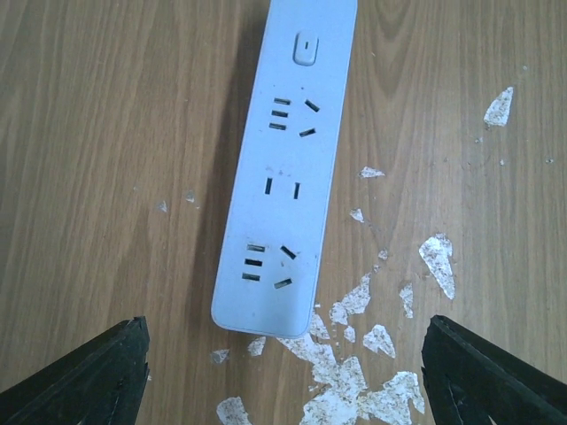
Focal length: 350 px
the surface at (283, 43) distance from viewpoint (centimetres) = 16.8
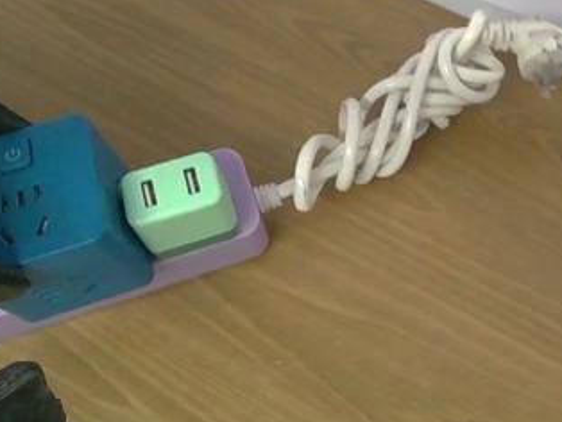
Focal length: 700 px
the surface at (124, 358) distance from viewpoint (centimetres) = 35.5
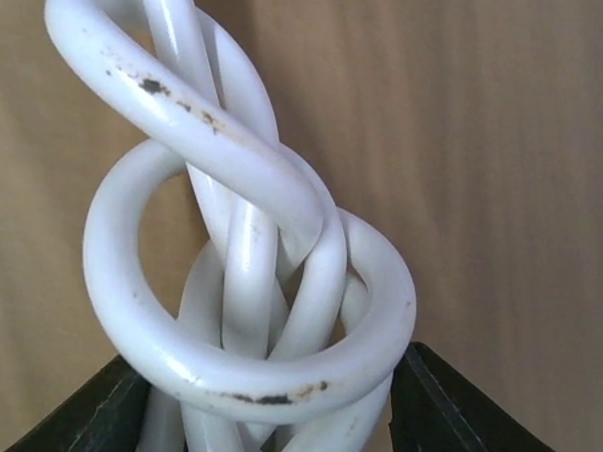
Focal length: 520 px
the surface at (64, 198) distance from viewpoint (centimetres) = 8.9
